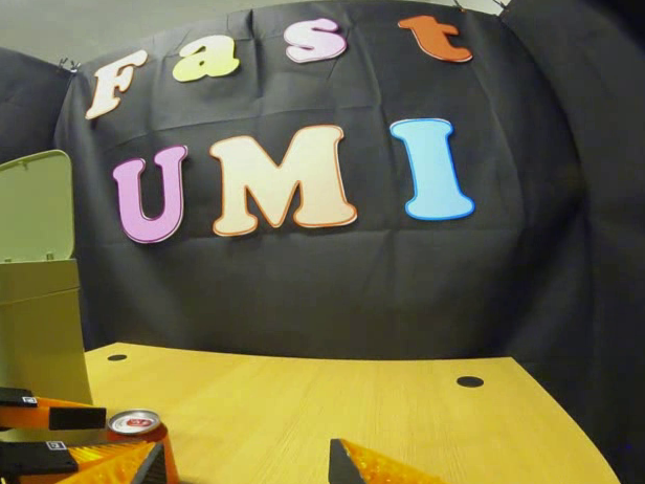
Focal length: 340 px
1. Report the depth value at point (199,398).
0.511 metres
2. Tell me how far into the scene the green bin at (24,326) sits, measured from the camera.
0.243 metres
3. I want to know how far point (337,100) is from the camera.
0.852 metres
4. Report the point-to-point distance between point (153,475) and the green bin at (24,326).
0.285 metres
